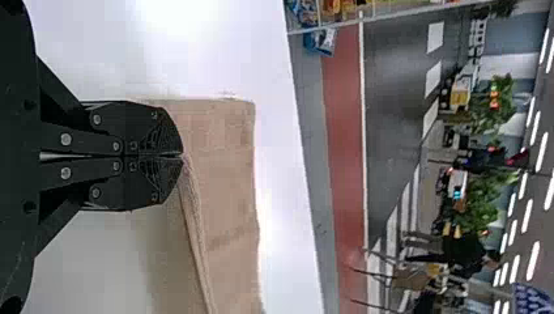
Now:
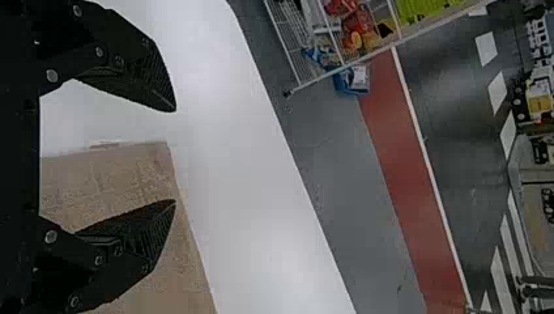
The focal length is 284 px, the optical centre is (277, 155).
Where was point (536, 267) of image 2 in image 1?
[418, 225]
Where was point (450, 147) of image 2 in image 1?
[384, 119]
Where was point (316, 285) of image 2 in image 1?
[295, 191]
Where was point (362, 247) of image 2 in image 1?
hidden
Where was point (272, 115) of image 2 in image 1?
[290, 70]
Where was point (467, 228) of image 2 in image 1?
[379, 188]
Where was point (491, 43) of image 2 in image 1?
[440, 33]
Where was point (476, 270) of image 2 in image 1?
[376, 220]
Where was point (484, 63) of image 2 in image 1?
[429, 50]
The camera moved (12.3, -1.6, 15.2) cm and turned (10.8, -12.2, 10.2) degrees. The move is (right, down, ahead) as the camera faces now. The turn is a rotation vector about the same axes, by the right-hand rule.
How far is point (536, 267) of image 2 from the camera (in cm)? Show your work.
Match in image 1: (418, 225)
Lens distortion: small
Corrected for the turn = (418, 225) rotated by (-10.8, 12.2, -10.2) degrees = (536, 262)
Parallax in y = 262 - 267 = -5 px, too small to triangulate
Depth by eye ≈ 561.3 cm
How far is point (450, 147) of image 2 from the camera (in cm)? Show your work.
Match in image 1: (384, 119)
Lens distortion: small
Corrected for the turn = (384, 119) rotated by (-10.8, 12.2, -10.2) degrees = (454, 146)
Parallax in x = 454 - 450 = 4 px, too small to triangulate
Depth by eye ≈ 332.1 cm
